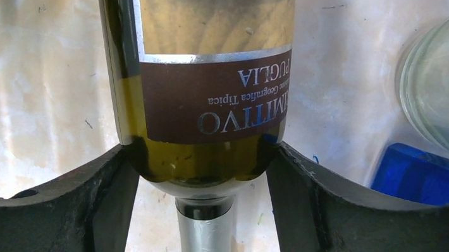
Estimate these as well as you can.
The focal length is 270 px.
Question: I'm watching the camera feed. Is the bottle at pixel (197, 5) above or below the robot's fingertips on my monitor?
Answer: Above

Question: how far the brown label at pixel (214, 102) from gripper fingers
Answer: Roughly 6.0 cm

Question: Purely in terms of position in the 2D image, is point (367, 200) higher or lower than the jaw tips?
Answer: Lower

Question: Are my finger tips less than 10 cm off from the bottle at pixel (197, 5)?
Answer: Yes

